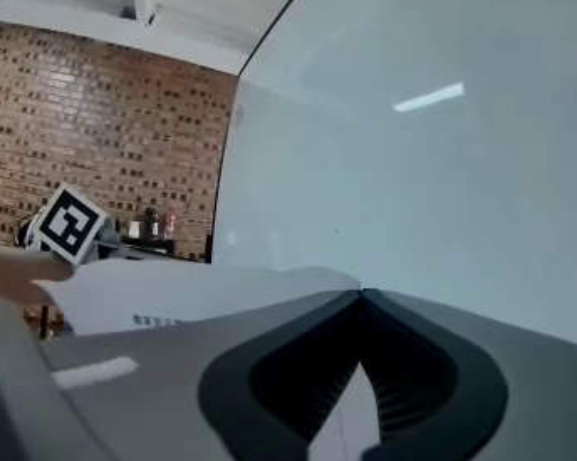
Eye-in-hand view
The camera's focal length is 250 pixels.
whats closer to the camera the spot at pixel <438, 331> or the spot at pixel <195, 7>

The spot at pixel <438, 331>, I think.

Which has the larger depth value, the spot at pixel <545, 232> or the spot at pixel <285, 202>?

The spot at pixel <285, 202>, by depth.

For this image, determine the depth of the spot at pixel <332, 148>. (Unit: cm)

26.1 cm from the camera.

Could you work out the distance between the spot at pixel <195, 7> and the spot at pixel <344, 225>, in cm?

I'd say 242.8 cm.

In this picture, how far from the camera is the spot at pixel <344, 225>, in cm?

That's 24.2 cm.

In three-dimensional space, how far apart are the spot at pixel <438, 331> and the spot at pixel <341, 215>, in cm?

Estimated: 18.5 cm.

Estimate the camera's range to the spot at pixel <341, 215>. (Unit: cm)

Close to 24.8 cm.

